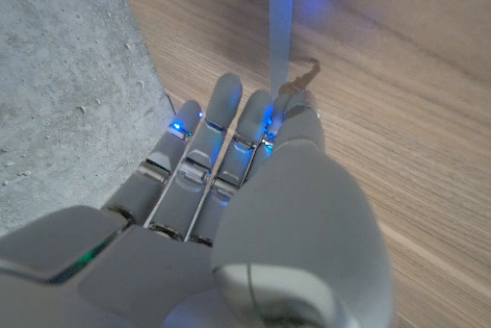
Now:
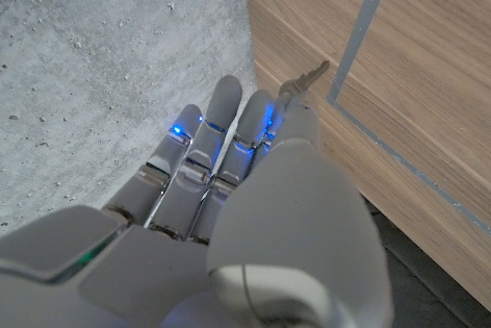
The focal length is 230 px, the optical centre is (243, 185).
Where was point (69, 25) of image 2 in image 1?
[21, 222]
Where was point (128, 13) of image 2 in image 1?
[82, 199]
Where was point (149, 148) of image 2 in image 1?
hidden
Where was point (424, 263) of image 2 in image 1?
out of view
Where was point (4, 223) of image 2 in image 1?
out of view
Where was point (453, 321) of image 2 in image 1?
out of view
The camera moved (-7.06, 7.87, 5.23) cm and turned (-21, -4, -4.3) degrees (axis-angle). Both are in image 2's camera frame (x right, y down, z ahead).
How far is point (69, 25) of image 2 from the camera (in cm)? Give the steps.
Same point in image 1: (21, 222)
Lens distortion: small, but non-square pixels can throw off triangulation
Depth ≈ 26.8 cm
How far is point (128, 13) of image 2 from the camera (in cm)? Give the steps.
Same point in image 1: (82, 199)
Lens distortion: small, but non-square pixels can throw off triangulation
Depth ≈ 30.4 cm
